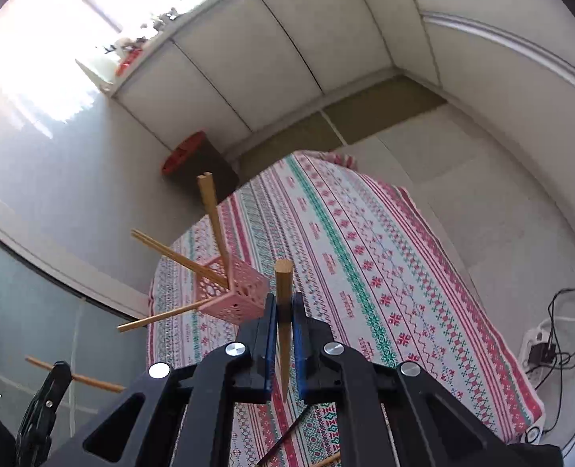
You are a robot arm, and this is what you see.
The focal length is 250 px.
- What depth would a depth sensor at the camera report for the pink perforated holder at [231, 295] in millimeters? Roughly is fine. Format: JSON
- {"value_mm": 295}
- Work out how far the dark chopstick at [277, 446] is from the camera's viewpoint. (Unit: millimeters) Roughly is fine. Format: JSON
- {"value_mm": 238}
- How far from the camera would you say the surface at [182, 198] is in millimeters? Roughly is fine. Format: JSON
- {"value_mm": 1092}
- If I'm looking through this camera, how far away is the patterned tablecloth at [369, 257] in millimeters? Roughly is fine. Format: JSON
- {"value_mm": 331}
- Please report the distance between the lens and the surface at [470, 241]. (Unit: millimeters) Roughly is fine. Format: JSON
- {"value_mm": 481}
